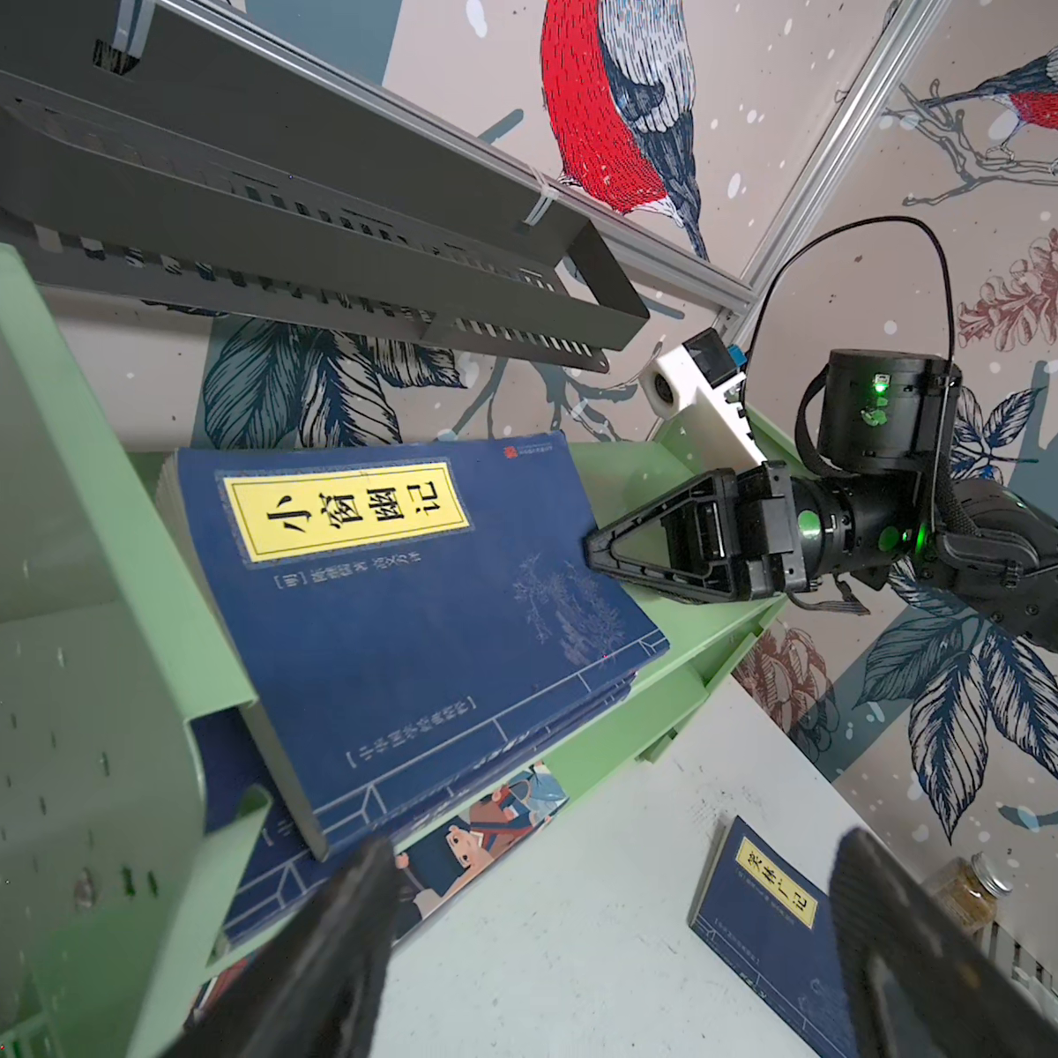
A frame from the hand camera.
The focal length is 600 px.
Prompt: Looking at this image, is the yellow label at x=300, y=512 placed to the right or the left of the book at x=758, y=912?
Response: left

Prompt: Is a finger opening of 53 mm wide enough for the yellow label at x=300, y=512?
Response: Yes

Prompt: From the camera's point of view, does the yellow label at x=300, y=512 need to move closer or farther to get to the book at x=758, y=912?
Response: farther

